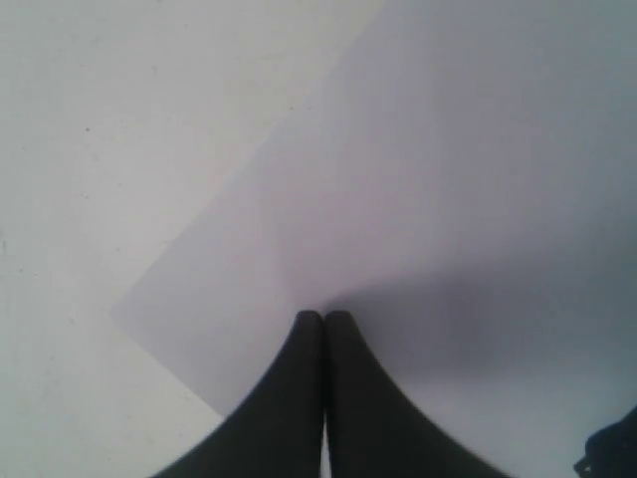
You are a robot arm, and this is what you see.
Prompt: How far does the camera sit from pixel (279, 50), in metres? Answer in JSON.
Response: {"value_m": 0.114}

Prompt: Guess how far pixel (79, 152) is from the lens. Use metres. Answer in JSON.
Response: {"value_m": 0.116}

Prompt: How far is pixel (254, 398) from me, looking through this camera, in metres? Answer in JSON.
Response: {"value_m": 0.079}

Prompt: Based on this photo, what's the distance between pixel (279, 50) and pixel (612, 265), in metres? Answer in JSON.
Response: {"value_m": 0.094}

